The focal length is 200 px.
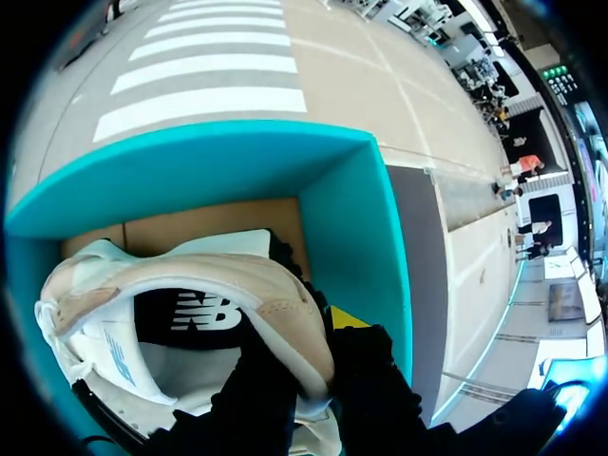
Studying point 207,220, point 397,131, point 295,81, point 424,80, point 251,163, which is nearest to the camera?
point 251,163

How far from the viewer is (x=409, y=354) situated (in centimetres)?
11.3

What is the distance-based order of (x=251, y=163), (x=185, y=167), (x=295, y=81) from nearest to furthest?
(x=185, y=167)
(x=251, y=163)
(x=295, y=81)

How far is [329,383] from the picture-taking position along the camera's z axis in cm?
6.2

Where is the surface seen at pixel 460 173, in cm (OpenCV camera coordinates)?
(191.3, -81.0, 209.7)

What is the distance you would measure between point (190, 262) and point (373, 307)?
123 mm

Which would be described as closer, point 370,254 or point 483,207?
point 370,254

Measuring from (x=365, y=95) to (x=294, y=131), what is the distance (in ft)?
6.024

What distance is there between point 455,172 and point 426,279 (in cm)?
244.9

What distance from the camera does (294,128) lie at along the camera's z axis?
9.3 cm

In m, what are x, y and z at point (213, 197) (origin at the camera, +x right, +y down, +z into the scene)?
(-0.095, -0.033, 0.163)

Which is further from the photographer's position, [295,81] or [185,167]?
[295,81]

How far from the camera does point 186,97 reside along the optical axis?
80.7 cm

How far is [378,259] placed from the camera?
126mm

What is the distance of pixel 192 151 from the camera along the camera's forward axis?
0.267 feet

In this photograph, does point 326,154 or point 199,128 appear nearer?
point 199,128

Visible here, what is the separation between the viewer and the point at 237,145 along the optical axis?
0.301 feet

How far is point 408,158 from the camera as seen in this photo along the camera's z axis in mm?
1558

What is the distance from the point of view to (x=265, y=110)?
1031 millimetres

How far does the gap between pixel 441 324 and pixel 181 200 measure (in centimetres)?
51.0

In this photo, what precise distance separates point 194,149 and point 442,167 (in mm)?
2409

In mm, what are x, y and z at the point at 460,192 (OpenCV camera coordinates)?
(1800, -523, 2021)

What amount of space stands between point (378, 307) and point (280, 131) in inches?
5.05
